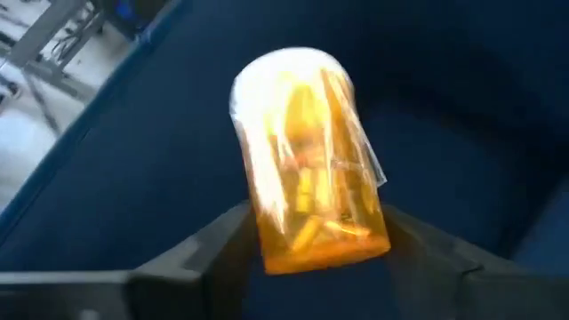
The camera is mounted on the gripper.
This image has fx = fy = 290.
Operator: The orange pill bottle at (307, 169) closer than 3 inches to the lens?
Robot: No.
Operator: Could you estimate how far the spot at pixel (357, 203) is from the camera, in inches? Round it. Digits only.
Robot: 3
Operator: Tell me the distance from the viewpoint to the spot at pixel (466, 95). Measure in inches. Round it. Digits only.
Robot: 11
